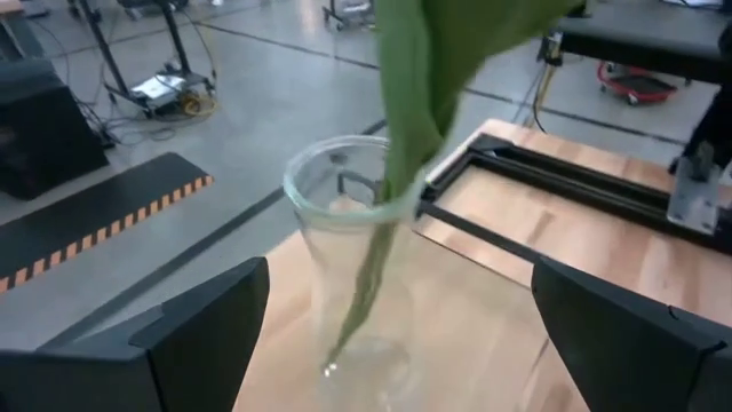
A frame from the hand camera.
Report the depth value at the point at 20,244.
1.696 m.
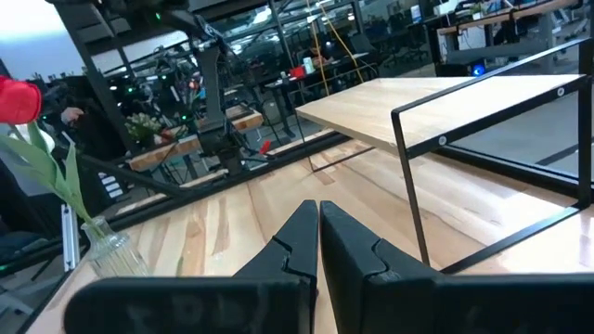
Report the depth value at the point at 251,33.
4.259 m.
